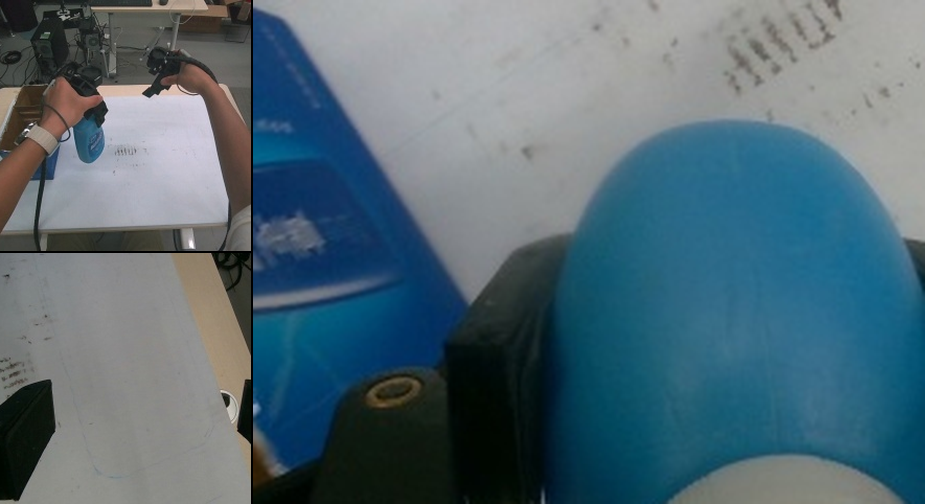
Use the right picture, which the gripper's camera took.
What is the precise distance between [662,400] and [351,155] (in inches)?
11.24

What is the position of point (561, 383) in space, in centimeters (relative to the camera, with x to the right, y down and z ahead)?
(-0.3, 1.7, 7.9)

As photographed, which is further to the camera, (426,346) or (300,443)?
(426,346)

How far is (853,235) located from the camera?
0.258ft

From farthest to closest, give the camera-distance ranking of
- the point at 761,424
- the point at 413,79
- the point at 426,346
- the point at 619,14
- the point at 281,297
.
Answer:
the point at 413,79 → the point at 619,14 → the point at 426,346 → the point at 281,297 → the point at 761,424

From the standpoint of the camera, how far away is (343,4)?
329 millimetres

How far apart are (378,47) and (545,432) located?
0.993 feet

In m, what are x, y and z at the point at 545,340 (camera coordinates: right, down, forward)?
(-0.006, 0.013, 0.085)

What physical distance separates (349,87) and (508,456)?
30.8cm

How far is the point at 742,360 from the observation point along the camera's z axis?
68mm

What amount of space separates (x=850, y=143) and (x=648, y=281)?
27.0cm

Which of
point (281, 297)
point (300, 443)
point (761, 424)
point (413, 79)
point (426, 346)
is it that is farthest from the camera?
point (413, 79)

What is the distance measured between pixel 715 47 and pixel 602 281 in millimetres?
258

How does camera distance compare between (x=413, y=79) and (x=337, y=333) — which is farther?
(x=413, y=79)

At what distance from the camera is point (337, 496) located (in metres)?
0.06

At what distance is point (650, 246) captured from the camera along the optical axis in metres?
0.08

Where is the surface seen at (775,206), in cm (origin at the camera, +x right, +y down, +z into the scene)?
(2.6, -0.6, 8.0)

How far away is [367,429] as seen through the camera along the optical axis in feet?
0.22

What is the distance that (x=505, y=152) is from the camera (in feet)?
1.08

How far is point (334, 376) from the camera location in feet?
0.73

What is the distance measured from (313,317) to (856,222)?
0.665 ft

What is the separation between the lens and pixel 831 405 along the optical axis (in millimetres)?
66

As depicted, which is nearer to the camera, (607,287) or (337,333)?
(607,287)
